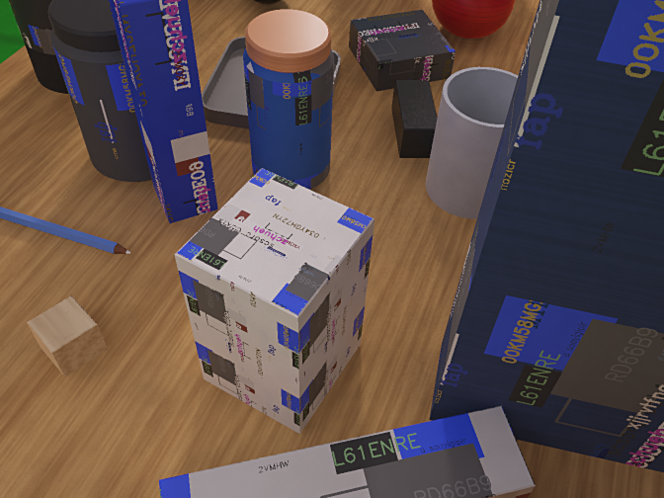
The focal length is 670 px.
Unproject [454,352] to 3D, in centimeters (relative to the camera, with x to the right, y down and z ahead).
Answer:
(6.4, 5.5, 34.8)

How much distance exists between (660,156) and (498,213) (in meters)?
0.06

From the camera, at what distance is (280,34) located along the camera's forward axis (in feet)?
1.48

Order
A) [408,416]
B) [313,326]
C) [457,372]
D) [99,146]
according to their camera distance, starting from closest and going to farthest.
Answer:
[313,326], [457,372], [408,416], [99,146]

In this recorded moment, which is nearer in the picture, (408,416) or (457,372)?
(457,372)

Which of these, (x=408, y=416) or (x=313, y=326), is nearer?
(x=313, y=326)

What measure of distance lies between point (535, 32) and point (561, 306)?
124mm

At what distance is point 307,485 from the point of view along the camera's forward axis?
0.34 m

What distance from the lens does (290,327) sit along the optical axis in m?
0.32

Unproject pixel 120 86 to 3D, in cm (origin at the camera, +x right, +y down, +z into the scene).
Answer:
(-14.4, -11.1, 46.2)

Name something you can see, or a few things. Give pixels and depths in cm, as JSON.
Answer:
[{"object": "jar", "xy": [290, 95], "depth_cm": 45.6}, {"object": "cube", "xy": [67, 335], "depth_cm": 40.9}, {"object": "box", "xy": [277, 294], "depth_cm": 31.6}]

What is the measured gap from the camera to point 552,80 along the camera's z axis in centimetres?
21.7

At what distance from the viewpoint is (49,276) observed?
47.5 centimetres

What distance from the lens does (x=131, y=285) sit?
1.547 ft

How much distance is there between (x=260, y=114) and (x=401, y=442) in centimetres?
24.8

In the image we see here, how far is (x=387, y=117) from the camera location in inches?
23.67

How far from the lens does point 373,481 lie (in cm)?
34.6

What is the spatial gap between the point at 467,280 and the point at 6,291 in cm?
31.9
